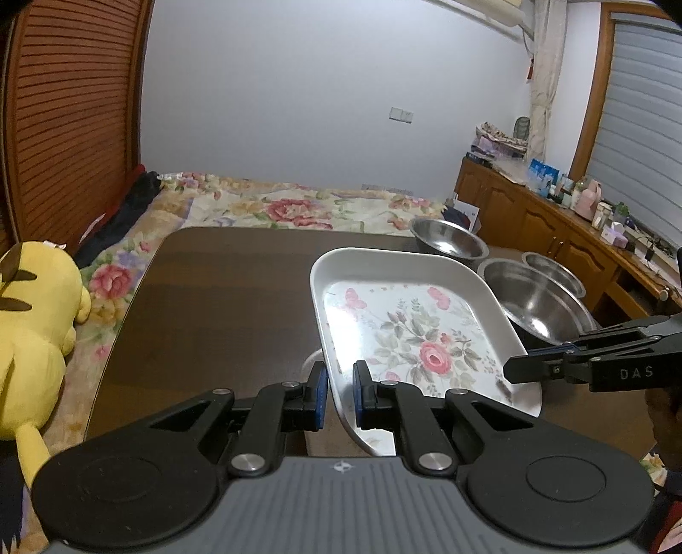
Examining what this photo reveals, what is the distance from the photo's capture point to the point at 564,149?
152.4cm

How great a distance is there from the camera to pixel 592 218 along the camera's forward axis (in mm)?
1272

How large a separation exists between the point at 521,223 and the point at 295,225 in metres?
1.281

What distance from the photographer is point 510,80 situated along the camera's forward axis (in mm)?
1708

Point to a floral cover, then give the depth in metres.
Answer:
(299, 205), 1.209 metres

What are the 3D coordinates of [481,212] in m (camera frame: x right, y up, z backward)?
(0.906, 0.559, -1.923)

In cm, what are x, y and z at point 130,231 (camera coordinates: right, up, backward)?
(-61.0, 18.5, -73.9)

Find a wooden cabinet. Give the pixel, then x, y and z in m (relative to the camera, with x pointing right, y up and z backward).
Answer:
(554, 226), at (1.054, 0.350, -1.315)

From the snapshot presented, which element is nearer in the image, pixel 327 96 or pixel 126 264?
pixel 126 264

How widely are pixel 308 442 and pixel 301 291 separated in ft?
0.568

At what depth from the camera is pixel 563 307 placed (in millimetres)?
343

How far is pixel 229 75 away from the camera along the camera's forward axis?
1468mm

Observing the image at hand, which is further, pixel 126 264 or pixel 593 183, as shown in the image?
pixel 593 183

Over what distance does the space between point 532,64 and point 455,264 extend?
100.03 inches

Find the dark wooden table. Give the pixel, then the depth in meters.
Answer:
(222, 290), 0.313 meters

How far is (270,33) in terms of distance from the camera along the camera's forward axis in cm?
135.1

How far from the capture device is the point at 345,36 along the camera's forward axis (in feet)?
4.750

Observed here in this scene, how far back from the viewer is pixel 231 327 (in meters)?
0.273

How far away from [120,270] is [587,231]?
1745 mm

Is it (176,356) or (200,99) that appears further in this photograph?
(200,99)

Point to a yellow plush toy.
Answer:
(30,333)
